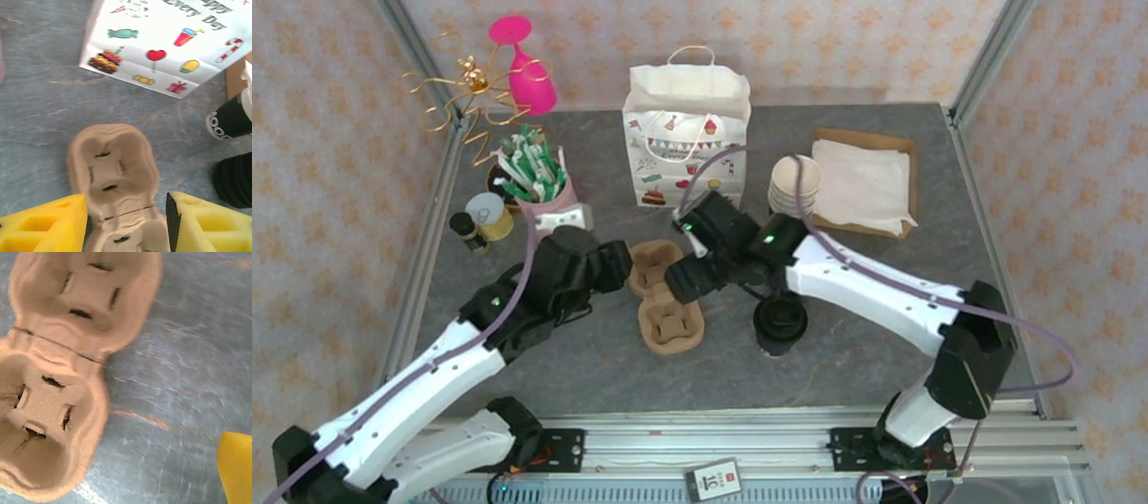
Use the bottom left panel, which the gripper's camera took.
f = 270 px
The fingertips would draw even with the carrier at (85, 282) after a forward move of 17.1 centimeters.
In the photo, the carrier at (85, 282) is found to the left of the gripper.
